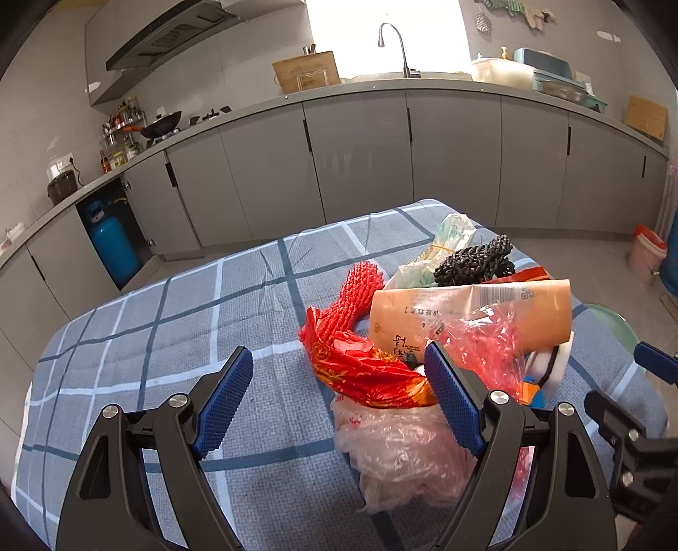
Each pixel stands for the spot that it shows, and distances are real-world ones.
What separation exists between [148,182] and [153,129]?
0.361 meters

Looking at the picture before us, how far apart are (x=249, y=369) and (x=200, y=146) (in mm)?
1345

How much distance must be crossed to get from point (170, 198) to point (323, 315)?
4.890ft

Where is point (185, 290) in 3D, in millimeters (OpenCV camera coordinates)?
(-231, 19, 354)

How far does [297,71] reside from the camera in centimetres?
112.9

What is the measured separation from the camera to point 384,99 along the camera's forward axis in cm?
85.8

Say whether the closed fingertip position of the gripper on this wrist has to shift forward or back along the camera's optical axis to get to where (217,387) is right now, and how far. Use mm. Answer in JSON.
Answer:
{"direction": "back", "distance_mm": 51}

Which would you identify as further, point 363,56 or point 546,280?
point 363,56

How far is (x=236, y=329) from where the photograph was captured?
0.270 metres

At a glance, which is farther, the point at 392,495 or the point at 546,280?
the point at 546,280

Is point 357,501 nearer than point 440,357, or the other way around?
point 440,357

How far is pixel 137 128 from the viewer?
1.060 meters

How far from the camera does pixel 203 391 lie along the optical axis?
76 millimetres

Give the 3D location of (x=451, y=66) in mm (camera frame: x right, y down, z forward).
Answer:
(687, -1257, 1068)

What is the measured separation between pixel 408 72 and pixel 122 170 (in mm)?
1813

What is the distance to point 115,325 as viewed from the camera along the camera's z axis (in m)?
0.313

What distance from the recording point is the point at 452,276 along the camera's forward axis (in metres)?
0.215

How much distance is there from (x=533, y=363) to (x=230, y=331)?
0.285m

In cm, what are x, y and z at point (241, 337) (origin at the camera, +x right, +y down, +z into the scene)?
(-10.1, 6.3, 26.2)

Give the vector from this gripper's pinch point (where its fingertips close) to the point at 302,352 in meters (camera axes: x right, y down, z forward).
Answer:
(-0.032, 0.035, 0.108)

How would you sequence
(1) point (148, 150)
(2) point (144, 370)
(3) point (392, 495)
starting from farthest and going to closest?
(1) point (148, 150) → (2) point (144, 370) → (3) point (392, 495)

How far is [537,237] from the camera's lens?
109.4 centimetres

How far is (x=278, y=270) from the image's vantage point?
1.137 ft

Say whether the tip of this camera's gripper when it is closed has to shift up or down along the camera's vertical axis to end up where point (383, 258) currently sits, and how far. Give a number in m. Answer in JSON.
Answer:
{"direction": "up", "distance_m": 0.059}

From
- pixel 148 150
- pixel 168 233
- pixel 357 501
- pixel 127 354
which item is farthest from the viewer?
pixel 168 233

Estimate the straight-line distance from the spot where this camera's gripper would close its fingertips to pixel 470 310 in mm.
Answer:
106

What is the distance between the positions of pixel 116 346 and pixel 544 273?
504 mm
